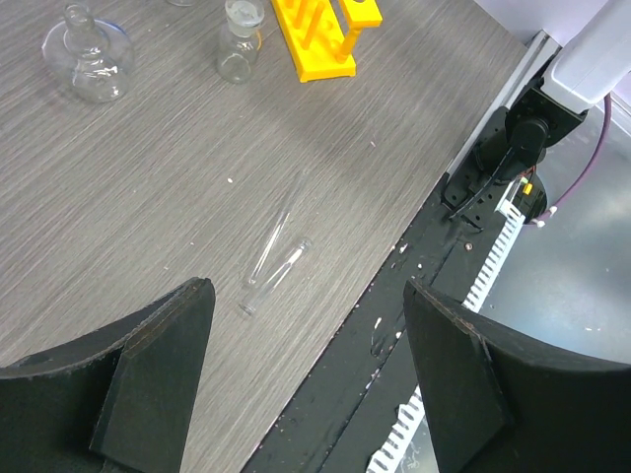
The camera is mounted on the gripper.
Pixel (208, 197) appears at a camera distance of 40.6 cm.
The real-world distance between pixel (17, 275) and the grey table at pixel (148, 177) is approximately 14.4 cm.
The grey table at pixel (148, 177) sits 39.4 cm from the camera.
The camera is separated from pixel (287, 77) by 47.7 cm.
The image puts pixel (17, 275) at a depth of 33.7 cm.
